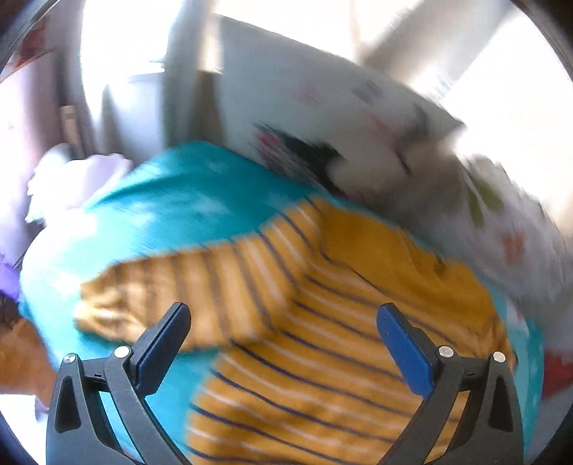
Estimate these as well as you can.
| larger camera distance the surface at (367, 376) or the blanket seen at (171, 200) | The blanket seen at (171, 200). |
| the surface at (468, 178) camera depth | 26.2 centimeters. |
| the sweater seen at (322, 340) distance from lens | 22.8 centimeters. |
| depth to the surface at (308, 92) | 23.8 centimeters. |
